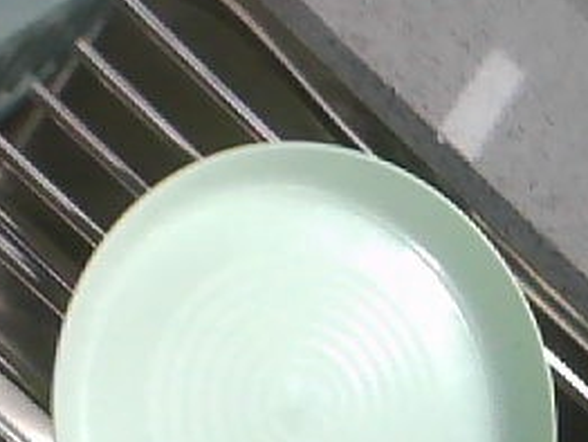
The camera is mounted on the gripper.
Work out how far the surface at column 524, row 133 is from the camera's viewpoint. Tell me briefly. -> 19.5 inches or so.
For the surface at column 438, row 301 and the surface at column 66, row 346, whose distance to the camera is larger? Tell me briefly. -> The surface at column 438, row 301 is farther.
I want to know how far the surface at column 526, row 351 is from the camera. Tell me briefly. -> About 16.2 inches.
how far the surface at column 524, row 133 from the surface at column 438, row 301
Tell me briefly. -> Roughly 4.4 inches.
